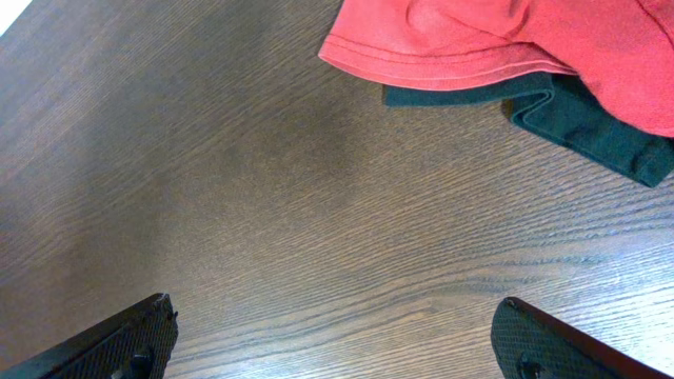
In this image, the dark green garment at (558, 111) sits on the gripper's right.
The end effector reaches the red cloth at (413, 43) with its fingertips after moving 49 mm right, 65 mm up and 160 mm forward.
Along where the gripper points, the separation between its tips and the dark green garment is 117 mm.
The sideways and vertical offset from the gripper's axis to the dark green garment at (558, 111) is 123 mm right and 32 mm up.
